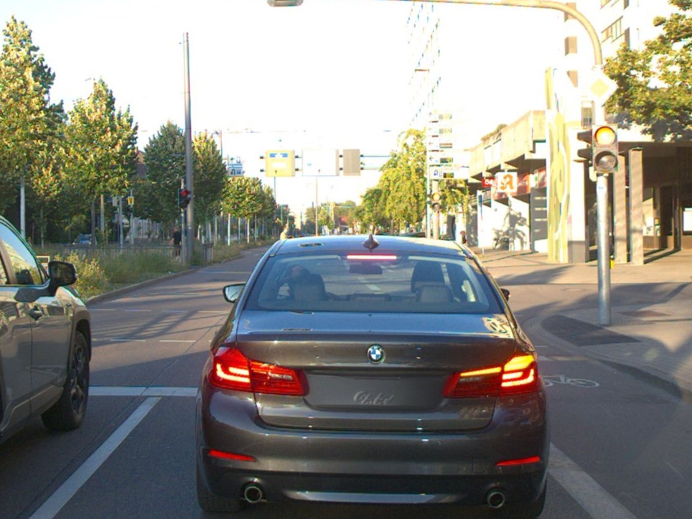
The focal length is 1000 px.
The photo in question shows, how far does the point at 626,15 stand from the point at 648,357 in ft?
198

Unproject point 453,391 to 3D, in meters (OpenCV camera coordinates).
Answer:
(0.49, 0.57, 4.62)

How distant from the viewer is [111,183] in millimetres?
34247

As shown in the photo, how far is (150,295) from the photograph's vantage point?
901 inches

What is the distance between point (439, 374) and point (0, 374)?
2467 mm

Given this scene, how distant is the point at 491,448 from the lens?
4.60m

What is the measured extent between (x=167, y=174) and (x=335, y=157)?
2519cm

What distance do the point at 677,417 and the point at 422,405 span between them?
4870mm

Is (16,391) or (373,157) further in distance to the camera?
(373,157)

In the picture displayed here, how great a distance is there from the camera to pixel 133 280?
27.5 metres

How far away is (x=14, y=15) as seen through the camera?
84.6 ft

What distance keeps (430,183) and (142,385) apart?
1440 inches

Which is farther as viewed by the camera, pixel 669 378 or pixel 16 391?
pixel 669 378

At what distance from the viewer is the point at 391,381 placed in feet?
15.2

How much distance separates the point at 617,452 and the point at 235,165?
6890cm

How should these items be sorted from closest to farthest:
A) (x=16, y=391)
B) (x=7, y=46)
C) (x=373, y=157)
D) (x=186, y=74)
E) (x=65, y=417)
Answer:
1. (x=16, y=391)
2. (x=65, y=417)
3. (x=7, y=46)
4. (x=186, y=74)
5. (x=373, y=157)

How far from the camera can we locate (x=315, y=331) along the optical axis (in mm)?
4633

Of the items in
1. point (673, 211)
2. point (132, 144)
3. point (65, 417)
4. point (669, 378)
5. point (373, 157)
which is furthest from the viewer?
point (373, 157)

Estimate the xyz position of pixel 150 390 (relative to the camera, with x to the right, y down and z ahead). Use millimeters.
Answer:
(-1859, 1192, 9572)

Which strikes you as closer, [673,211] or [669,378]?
[669,378]

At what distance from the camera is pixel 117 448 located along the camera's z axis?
23.1ft

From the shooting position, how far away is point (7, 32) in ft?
84.7

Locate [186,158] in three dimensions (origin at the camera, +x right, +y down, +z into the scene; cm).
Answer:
(-815, -493, 5098)
